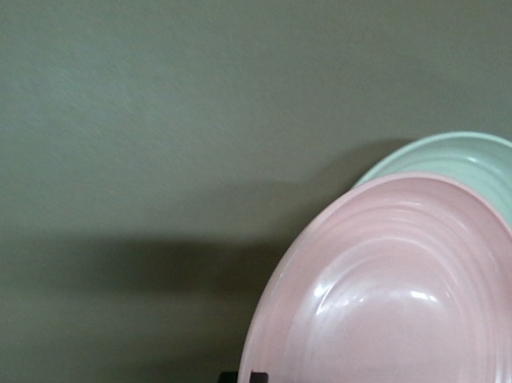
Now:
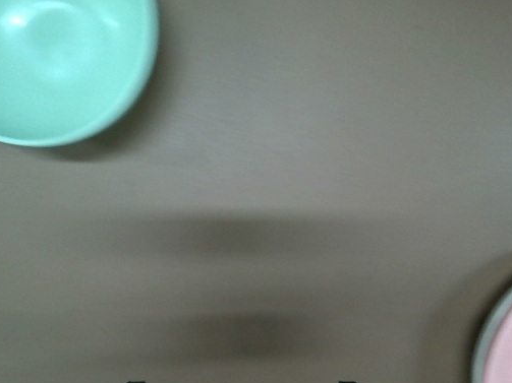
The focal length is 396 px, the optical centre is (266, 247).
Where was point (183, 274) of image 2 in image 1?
out of view
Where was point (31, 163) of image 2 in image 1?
out of view
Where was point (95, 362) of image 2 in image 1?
out of view
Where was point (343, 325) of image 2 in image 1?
[112, 217]
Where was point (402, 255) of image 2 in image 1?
[205, 118]
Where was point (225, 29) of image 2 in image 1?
out of view
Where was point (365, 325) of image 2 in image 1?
[149, 220]
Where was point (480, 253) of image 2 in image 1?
[318, 131]
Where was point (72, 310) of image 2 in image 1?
out of view
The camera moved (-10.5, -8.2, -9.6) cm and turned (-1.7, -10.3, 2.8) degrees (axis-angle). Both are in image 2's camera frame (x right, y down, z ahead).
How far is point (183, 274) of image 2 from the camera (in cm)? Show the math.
Same point in image 1: out of view, so can't triangulate
Depth by eye ~ 29.4 cm
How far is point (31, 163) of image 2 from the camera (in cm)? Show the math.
Same point in image 1: out of view, so can't triangulate
Depth by eye ~ 27.1 cm
